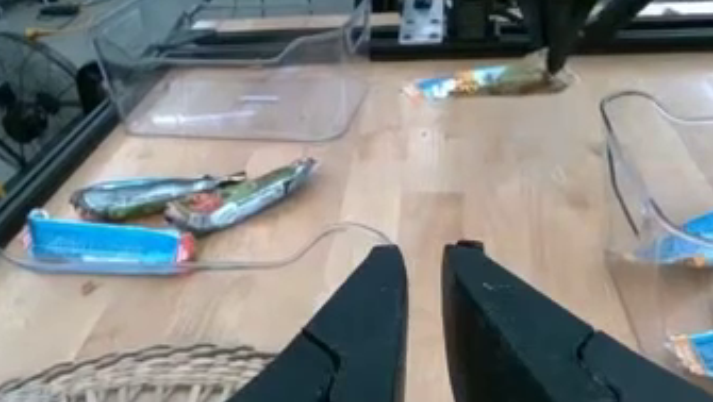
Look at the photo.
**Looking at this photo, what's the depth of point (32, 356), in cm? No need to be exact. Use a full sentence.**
Along the camera's viewing axis, point (32, 356) is 43 cm out.

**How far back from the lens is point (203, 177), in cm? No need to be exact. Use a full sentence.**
Point (203, 177) has a depth from the camera of 56 cm.

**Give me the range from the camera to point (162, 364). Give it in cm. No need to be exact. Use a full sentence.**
Point (162, 364) appears at a camera distance of 42 cm.

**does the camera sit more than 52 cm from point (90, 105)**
Yes.

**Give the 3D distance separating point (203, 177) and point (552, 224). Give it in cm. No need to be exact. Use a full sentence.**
From point (203, 177) to point (552, 224) it is 28 cm.

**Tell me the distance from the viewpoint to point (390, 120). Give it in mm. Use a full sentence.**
The camera is separated from point (390, 120) by 670 mm.

